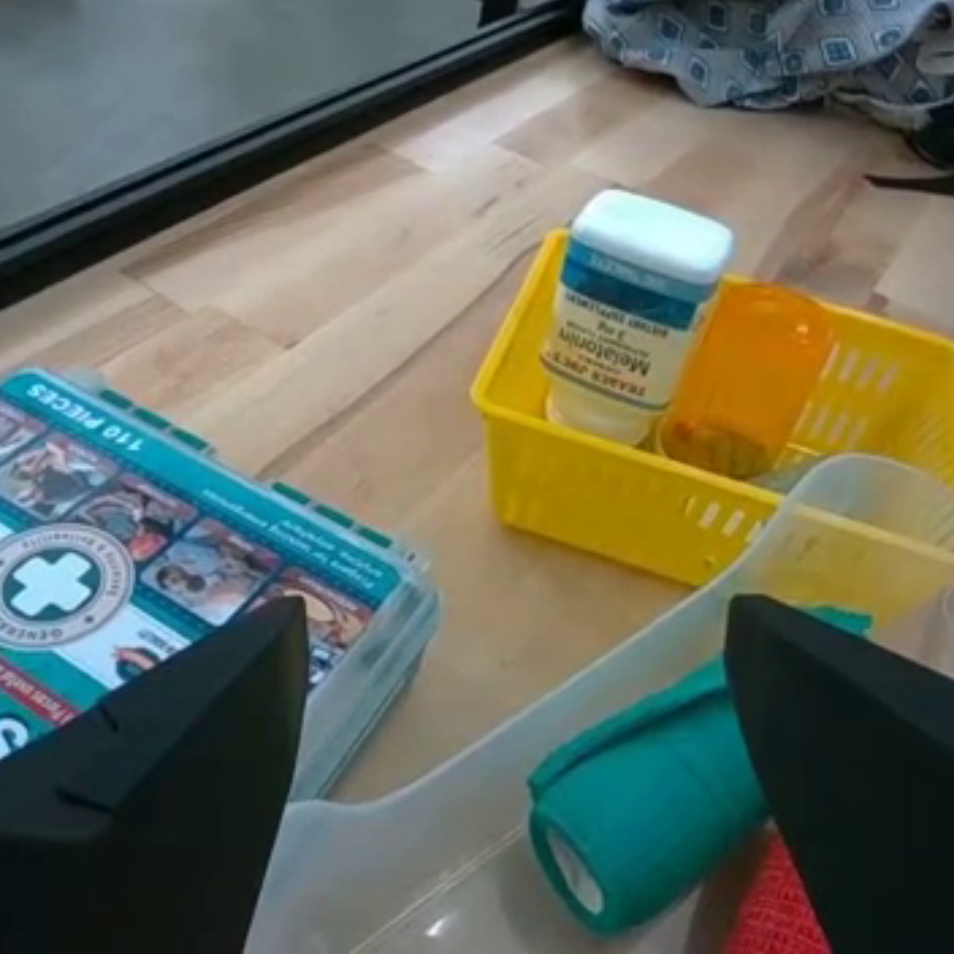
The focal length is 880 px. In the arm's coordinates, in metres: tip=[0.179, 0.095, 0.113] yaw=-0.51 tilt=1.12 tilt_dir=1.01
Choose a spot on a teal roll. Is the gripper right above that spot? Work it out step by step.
Teal roll: pixel (649, 806)
Where the gripper would land: (430, 943)
Gap right in the picture ≈ 0.046 m
Gap up in the picture ≈ 0.021 m
Picture right, in the arm's axes = (cos(yaw), sin(yaw)) = (cos(-0.51), sin(-0.51)) = (0.873, -0.488)
Picture up, in the arm's axes = (-sin(yaw), cos(yaw)) = (0.488, 0.873)
Move = gap right * picture right + gap up * picture up = 0.046 * (0.873, -0.488) + 0.021 * (0.488, 0.873) = (0.050, -0.004) m
Target = tip + move = (0.179, 0.095) + (0.050, -0.004) = (0.229, 0.091) m
Distance to move = sqrt(0.050^2 + (-0.004)^2) = 0.050 m
Lined up (within 0.02 m)? 0.050 >= 0.02, so no
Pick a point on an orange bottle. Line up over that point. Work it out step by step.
Orange bottle: pixel (757, 359)
Where the gripper would land: (430, 943)
Gap right in the picture ≈ 0.104 m
Gap up in the picture ≈ 0.172 m
Picture right, in the arm's axes = (cos(yaw), sin(yaw)) = (cos(-0.51), sin(-0.51)) = (0.873, -0.488)
Picture up, in the arm's axes = (-sin(yaw), cos(yaw)) = (0.488, 0.873)
Move = gap right * picture right + gap up * picture up = 0.104 * (0.873, -0.488) + 0.172 * (0.488, 0.873) = (0.175, 0.099) m
Target = tip + move = (0.179, 0.095) + (0.175, 0.099) = (0.354, 0.194) m
Distance to move = sqrt(0.175^2 + 0.099^2) = 0.201 m
Lined up before moving (within 0.02 m)? 0.201 >= 0.02, so no
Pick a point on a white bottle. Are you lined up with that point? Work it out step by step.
White bottle: pixel (649, 250)
Where the gripper would land: (430, 943)
Gap right in the picture ≈ 0.056 m
Gap up in the picture ≈ 0.169 m
Picture right, in the arm's axes = (cos(yaw), sin(yaw)) = (cos(-0.51), sin(-0.51)) = (0.873, -0.488)
Picture up, in the arm's axes = (-sin(yaw), cos(yaw)) = (0.488, 0.873)
Move = gap right * picture right + gap up * picture up = 0.056 * (0.873, -0.488) + 0.169 * (0.488, 0.873) = (0.131, 0.120) m
Target = tip + move = (0.179, 0.095) + (0.131, 0.120) = (0.310, 0.215) m
Distance to move = sqrt(0.131^2 + 0.120^2) = 0.178 m
Lined up (within 0.02 m)? 0.178 >= 0.02, so no
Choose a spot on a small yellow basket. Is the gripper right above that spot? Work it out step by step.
Small yellow basket: pixel (584, 491)
Where the gripper would land: (430, 943)
Gap right in the picture ≈ 0.042 m
Gap up in the picture ≈ 0.116 m
Picture right, in the arm's axes = (cos(yaw), sin(yaw)) = (cos(-0.51), sin(-0.51)) = (0.873, -0.488)
Picture up, in the arm's axes = (-sin(yaw), cos(yaw)) = (0.488, 0.873)
Move = gap right * picture right + gap up * picture up = 0.042 * (0.873, -0.488) + 0.116 * (0.488, 0.873) = (0.093, 0.081) m
Target = tip + move = (0.179, 0.095) + (0.093, 0.081) = (0.272, 0.176) m
Distance to move = sqrt(0.093^2 + 0.081^2) = 0.123 m
Lined up (within 0.02 m)? 0.123 >= 0.02, so no
